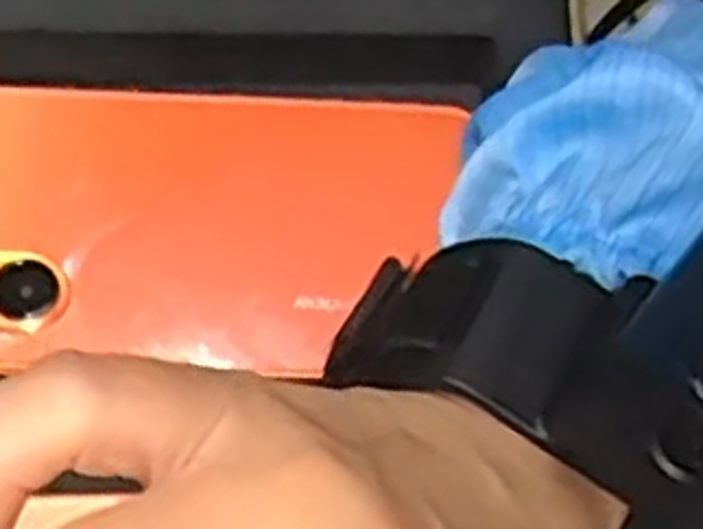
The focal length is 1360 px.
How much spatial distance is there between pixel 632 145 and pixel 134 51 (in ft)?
0.51

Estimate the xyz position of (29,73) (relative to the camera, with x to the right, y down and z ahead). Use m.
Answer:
(-0.084, -0.050, 0.361)

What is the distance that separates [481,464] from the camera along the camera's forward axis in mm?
215

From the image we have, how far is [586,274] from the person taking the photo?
0.809ft

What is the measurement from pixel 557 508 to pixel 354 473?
47mm

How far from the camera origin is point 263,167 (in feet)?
1.17

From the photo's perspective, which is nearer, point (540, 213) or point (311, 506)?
point (311, 506)

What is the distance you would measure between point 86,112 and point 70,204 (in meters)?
0.03

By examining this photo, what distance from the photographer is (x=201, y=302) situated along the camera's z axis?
34.2cm

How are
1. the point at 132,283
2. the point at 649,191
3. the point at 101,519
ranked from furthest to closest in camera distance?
the point at 132,283 > the point at 649,191 > the point at 101,519

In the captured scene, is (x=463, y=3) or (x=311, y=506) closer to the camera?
(x=311, y=506)

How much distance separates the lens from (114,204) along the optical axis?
0.35 meters

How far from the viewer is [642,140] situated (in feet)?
0.83

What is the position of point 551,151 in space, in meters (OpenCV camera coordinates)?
(0.039, -0.022, 0.267)

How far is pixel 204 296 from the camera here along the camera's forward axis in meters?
0.34

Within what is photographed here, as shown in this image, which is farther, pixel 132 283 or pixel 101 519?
pixel 132 283

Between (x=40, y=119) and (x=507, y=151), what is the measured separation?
146 millimetres

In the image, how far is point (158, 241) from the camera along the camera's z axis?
349 mm

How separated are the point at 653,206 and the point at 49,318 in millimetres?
157

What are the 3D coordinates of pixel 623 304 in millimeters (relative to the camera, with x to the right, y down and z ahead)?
(48, 7, 236)

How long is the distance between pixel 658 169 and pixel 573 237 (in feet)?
0.07

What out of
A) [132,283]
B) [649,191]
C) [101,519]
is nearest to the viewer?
[101,519]

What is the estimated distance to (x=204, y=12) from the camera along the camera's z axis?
14.27 inches
